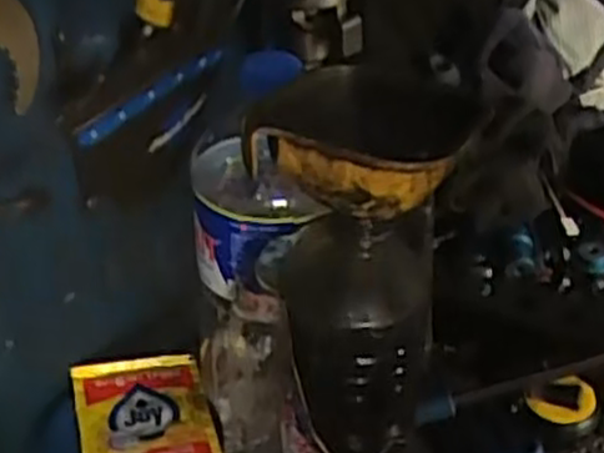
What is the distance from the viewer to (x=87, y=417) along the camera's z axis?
549 millimetres

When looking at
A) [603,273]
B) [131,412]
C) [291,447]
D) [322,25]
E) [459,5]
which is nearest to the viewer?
[291,447]

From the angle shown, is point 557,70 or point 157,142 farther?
point 557,70

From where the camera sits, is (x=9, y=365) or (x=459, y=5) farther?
(x=459, y=5)

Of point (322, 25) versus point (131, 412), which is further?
point (322, 25)

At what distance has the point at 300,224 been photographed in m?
0.476

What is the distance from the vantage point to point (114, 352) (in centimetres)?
59.3

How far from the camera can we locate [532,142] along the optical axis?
0.735 meters

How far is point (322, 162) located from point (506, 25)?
46.2 cm

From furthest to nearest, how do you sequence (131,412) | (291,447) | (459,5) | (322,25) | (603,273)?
(459,5), (603,273), (322,25), (131,412), (291,447)

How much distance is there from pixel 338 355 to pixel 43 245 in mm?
182

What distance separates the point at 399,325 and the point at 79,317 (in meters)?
0.220

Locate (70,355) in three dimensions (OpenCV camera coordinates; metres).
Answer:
(-0.143, 0.080, 0.564)

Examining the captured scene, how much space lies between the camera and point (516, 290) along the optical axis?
2.395 ft

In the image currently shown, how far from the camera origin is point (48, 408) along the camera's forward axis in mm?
543

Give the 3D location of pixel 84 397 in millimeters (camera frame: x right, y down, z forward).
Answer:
(-135, 106, 562)

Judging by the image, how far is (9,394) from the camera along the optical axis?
51.6 cm

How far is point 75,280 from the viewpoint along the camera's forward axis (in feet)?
1.800

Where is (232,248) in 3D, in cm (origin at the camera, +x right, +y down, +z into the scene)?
(-3.7, 1.2, 48.9)

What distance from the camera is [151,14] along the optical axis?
0.487m

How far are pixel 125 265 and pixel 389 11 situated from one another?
267 mm

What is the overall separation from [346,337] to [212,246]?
0.100m

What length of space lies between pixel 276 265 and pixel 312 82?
0.322 feet
